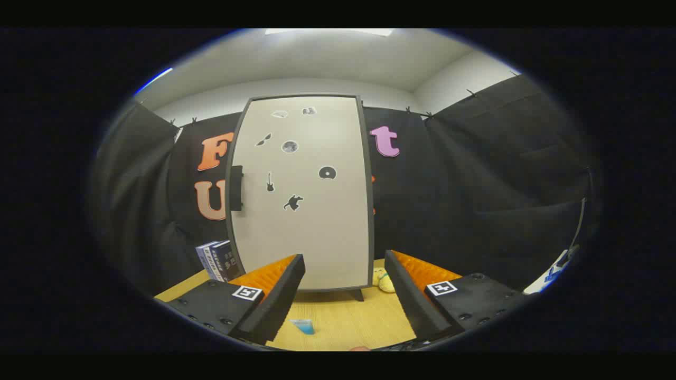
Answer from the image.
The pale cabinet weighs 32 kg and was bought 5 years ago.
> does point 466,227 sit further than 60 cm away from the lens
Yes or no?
Yes
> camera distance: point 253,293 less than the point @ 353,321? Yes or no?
Yes
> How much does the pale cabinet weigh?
The pale cabinet weighs 32 kg.
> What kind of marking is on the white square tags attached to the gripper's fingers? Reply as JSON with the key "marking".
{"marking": "black-and-white fiducial pattern"}
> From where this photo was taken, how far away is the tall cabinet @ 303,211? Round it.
Approximately 44 cm
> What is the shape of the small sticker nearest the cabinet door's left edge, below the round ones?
A guitar shape
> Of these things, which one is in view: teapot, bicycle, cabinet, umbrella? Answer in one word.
Cabinet
